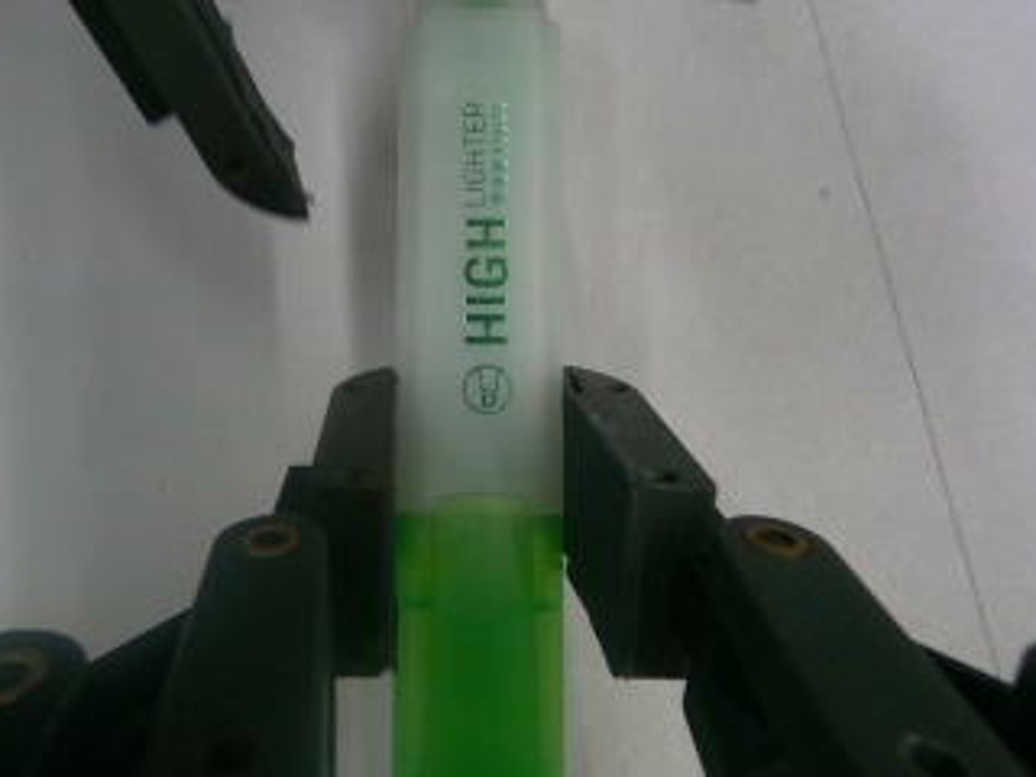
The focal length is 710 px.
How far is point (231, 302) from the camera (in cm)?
14.2
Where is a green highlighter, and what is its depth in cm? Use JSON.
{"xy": [480, 241], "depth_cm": 8.6}
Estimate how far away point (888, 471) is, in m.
0.133
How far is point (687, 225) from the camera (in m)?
0.146
